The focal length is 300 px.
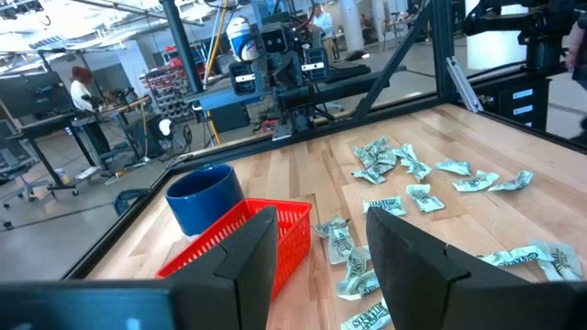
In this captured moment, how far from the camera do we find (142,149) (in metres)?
3.326

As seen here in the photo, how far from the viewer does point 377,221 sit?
0.307 feet

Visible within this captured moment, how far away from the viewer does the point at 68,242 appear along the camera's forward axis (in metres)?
1.972

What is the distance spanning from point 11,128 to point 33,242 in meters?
1.910

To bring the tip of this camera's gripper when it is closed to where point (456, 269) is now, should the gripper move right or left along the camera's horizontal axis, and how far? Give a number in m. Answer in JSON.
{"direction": "right", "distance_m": 0.024}

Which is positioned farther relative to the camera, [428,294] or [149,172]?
[149,172]

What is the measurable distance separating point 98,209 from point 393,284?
273.4 centimetres

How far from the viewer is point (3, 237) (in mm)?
2294

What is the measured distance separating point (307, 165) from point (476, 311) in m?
0.445

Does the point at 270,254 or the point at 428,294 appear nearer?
the point at 428,294

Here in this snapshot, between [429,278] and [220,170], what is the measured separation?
368 mm

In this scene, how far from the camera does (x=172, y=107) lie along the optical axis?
3.181 meters

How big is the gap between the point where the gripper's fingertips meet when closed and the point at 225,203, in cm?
29.2

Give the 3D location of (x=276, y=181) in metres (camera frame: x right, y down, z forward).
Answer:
(-0.031, 0.021, 0.469)

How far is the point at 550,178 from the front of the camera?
0.315 metres

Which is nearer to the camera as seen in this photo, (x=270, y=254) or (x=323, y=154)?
(x=270, y=254)

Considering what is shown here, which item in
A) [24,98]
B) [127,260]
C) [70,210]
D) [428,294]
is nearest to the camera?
[428,294]

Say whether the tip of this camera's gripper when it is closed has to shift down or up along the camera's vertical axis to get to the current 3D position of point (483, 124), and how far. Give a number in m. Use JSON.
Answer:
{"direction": "up", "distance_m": 0.088}

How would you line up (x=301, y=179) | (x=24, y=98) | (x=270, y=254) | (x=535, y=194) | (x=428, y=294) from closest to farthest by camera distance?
1. (x=428, y=294)
2. (x=270, y=254)
3. (x=535, y=194)
4. (x=301, y=179)
5. (x=24, y=98)

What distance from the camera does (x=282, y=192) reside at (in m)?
0.435

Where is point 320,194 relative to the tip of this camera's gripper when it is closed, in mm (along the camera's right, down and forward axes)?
(23, 18, 298)

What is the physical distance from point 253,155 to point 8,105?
386.2cm

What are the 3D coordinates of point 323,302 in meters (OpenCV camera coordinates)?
(0.022, 0.112, 0.244)

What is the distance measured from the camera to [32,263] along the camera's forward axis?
72.86 inches

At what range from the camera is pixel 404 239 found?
0.078 metres

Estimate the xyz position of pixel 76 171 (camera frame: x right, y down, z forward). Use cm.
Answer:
(-249.9, 4.7, 334.7)

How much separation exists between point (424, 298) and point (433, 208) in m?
0.279
